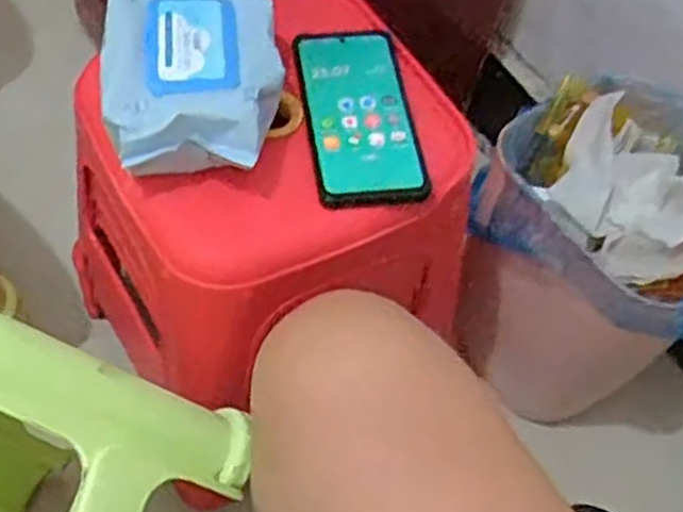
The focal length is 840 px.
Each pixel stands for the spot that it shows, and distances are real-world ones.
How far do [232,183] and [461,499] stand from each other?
0.290 m

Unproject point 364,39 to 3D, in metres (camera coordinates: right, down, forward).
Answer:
(0.015, -0.169, 0.683)

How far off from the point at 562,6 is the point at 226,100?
613 mm

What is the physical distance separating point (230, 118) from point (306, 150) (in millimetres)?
92

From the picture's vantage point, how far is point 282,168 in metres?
0.610

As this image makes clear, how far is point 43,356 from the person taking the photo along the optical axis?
19.74 inches

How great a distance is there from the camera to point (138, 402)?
21.03 inches

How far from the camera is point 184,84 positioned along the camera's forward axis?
571 mm

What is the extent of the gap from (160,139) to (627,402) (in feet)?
2.024

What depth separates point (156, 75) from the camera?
58.3 cm

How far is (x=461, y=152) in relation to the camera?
0.650 meters

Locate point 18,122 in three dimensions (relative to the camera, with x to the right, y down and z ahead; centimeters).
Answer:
(-42.4, -17.3, 107.8)

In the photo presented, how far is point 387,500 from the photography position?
381mm

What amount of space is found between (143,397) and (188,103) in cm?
19.5

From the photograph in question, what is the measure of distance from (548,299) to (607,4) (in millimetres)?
390

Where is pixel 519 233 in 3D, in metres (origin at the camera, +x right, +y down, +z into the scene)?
(0.150, -0.018, 0.744)

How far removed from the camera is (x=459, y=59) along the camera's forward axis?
3.656 feet

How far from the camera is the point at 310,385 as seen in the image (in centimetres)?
40.1
